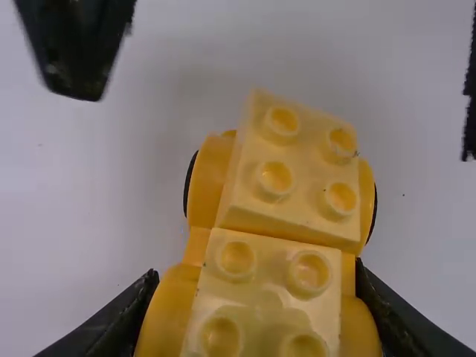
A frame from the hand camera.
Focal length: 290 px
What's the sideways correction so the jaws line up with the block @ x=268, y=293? 0.005 metres to the right
